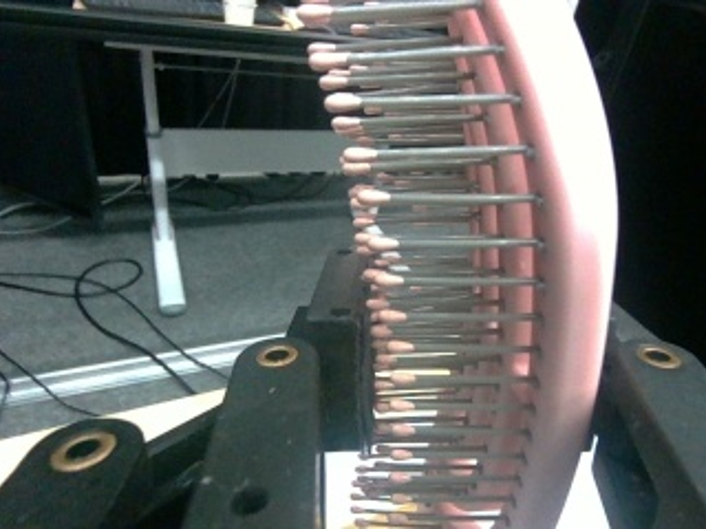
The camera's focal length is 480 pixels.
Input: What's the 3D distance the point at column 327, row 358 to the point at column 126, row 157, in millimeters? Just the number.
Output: 1822
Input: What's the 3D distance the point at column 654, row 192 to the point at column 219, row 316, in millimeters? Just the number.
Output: 1209
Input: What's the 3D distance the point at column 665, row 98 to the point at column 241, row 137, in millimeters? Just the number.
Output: 1207
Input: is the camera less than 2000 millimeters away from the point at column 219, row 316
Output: Yes
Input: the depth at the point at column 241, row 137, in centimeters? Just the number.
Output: 155.9
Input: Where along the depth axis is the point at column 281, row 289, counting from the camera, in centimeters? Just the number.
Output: 151.7
